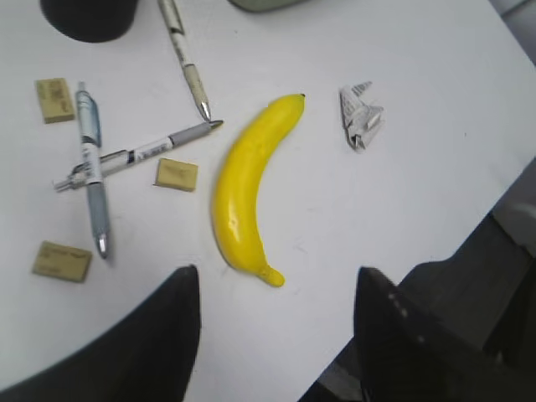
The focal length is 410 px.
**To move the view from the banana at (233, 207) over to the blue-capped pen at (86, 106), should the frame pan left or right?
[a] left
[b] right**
a

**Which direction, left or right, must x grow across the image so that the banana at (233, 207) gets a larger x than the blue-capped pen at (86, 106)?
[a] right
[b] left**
a

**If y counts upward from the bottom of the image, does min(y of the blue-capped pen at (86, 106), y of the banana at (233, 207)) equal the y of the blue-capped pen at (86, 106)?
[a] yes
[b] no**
b

